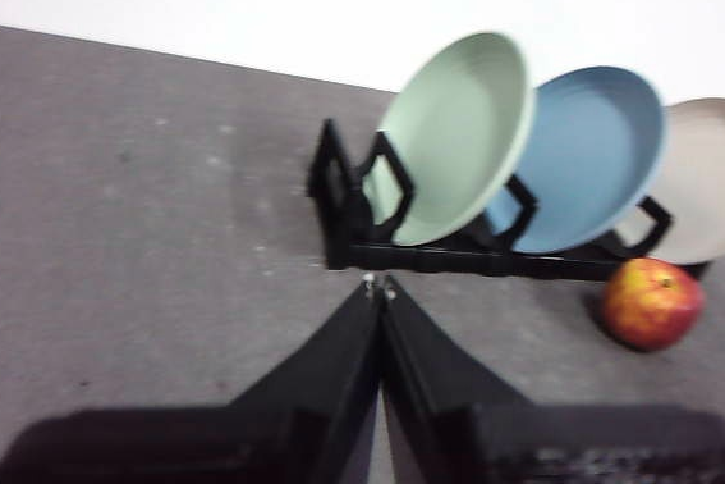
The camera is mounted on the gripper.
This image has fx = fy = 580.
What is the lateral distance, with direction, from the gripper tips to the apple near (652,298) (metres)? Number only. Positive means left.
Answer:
-0.218
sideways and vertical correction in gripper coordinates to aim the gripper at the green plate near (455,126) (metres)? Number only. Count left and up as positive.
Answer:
-0.070, -0.069
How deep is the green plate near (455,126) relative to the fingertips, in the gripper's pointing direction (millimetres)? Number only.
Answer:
395
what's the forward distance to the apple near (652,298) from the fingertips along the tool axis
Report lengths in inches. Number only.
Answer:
11.3
